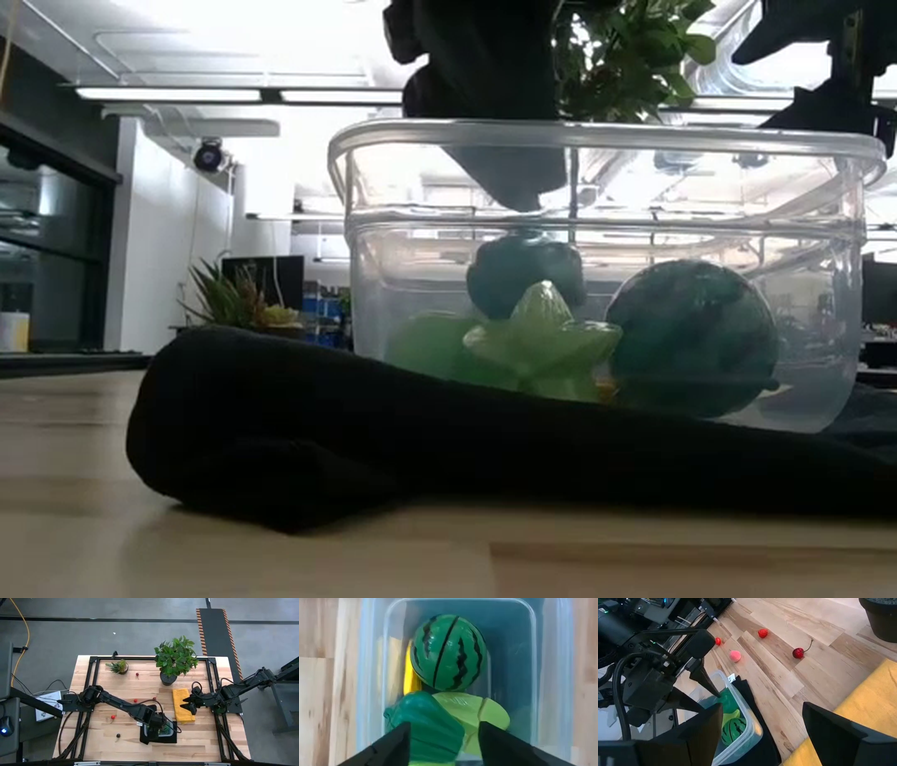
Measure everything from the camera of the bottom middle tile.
what's the side-to-side gap from the fingers to the dark green toy vegetable near x=426, y=729
(Unit: inches) left 0.5
Compute the distance along the gripper's forward axis from the finger tips to the dark green toy vegetable near x=426, y=729. (Unit: inches) Number only. 0.4
